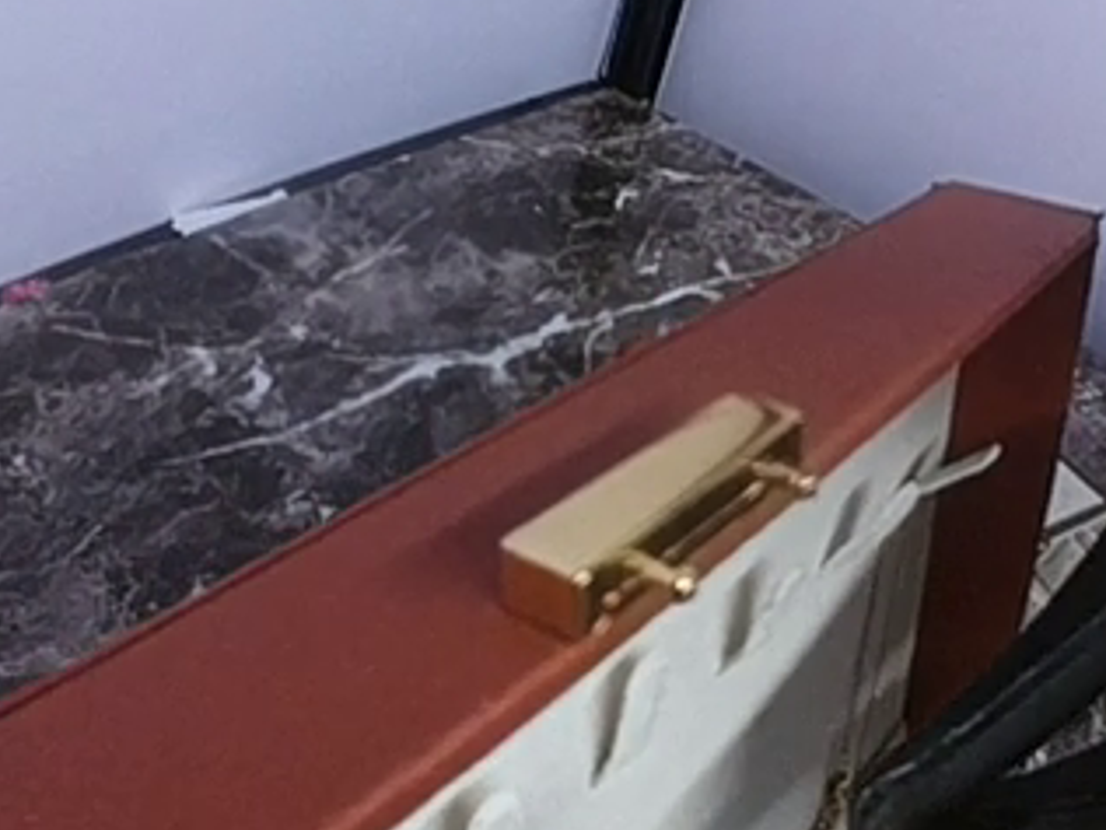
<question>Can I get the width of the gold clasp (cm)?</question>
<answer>About 1.2 cm.</answer>
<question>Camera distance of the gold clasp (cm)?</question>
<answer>About 9.1 cm.</answer>
